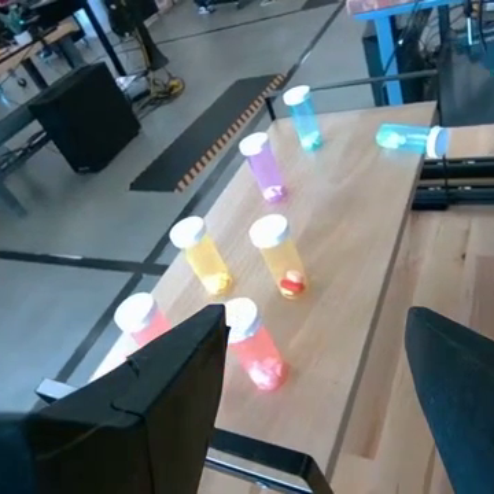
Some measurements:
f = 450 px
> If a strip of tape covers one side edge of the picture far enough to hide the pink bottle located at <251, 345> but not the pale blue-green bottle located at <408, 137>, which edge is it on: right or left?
left
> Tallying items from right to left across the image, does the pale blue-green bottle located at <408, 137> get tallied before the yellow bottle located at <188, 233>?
yes
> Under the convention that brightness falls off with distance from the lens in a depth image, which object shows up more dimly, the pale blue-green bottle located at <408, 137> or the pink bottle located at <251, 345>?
the pale blue-green bottle
